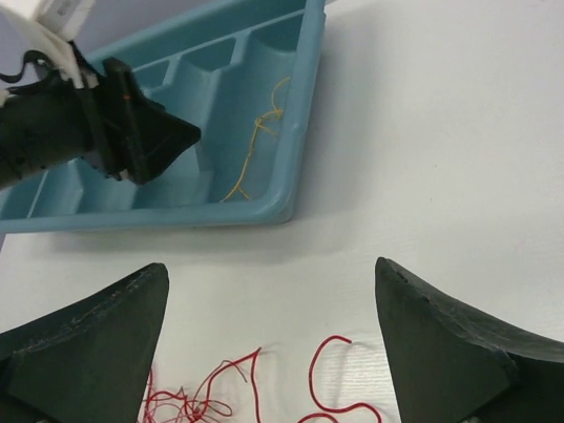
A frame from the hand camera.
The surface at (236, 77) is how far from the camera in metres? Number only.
0.500

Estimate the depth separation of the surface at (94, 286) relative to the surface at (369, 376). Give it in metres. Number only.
0.232

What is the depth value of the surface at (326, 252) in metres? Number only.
0.395

